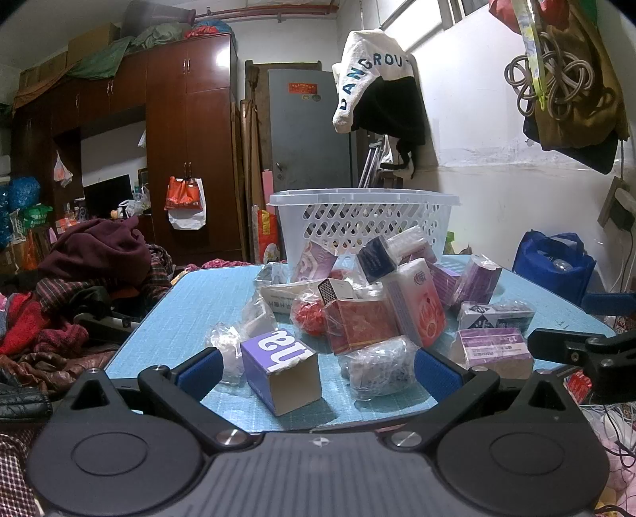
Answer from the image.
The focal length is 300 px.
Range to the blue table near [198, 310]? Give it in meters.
0.358 metres
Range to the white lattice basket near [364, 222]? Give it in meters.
0.402 metres
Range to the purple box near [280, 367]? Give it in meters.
0.183 metres
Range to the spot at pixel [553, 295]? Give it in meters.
0.354 metres
